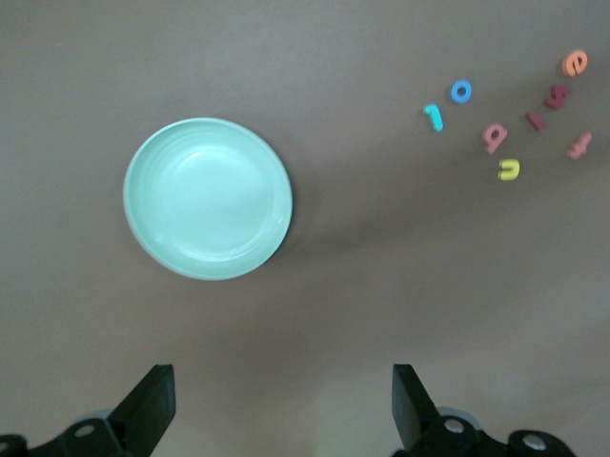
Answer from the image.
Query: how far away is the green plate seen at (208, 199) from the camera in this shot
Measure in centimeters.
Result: 45.9
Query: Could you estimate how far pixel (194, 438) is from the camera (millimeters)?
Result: 573
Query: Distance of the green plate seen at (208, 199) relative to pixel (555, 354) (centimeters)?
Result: 56.6
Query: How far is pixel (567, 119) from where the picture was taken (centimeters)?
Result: 46.2
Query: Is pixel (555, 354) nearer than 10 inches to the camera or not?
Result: No
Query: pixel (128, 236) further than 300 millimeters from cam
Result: Yes
